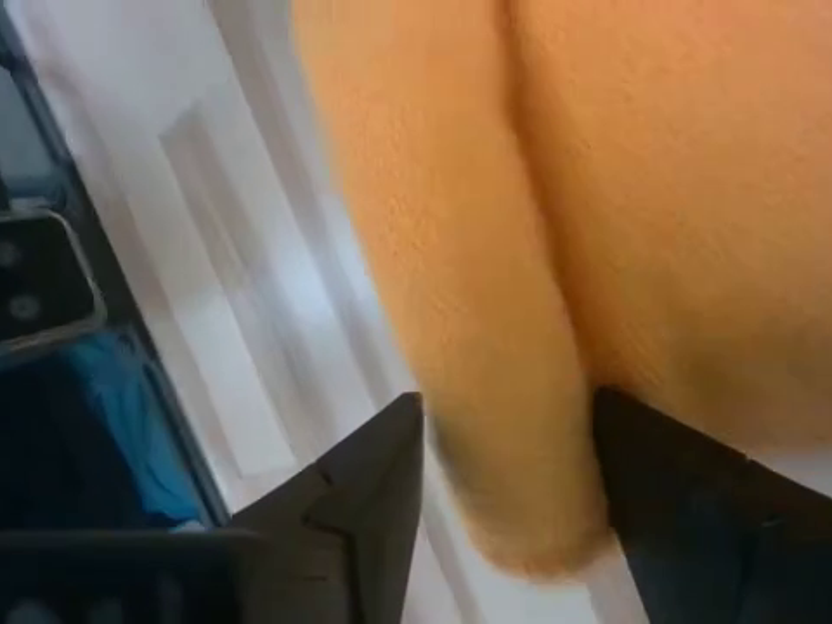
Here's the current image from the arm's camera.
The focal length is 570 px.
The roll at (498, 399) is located 1.1 centimetres from the end effector's fingertips.
